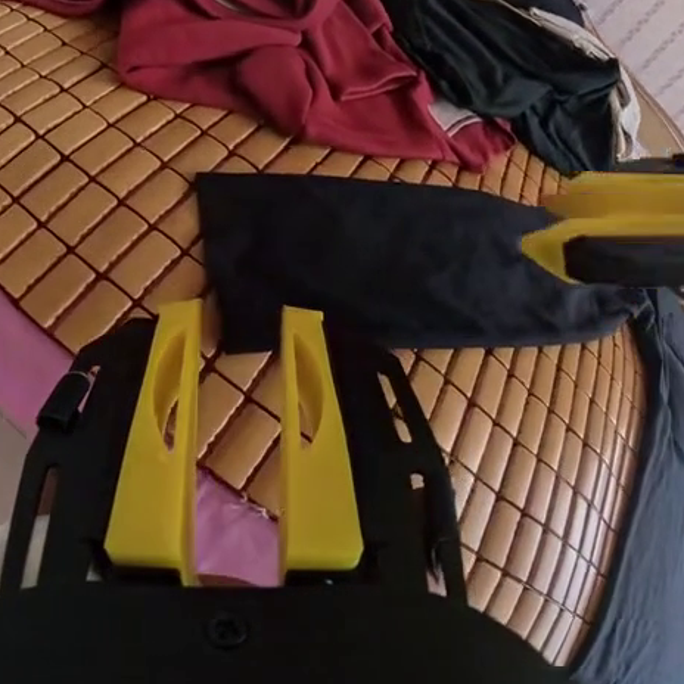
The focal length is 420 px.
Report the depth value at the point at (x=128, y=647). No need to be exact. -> 0.04 metres
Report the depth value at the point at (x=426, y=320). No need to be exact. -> 0.26 metres
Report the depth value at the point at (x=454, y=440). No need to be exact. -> 0.25 metres
